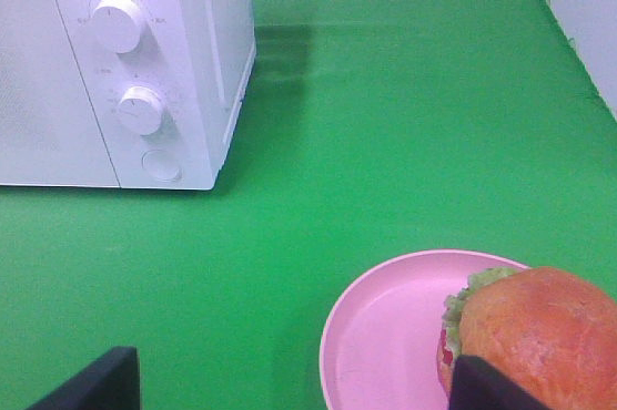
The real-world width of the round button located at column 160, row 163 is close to 3 cm.
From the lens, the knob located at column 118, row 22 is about 41 cm away.
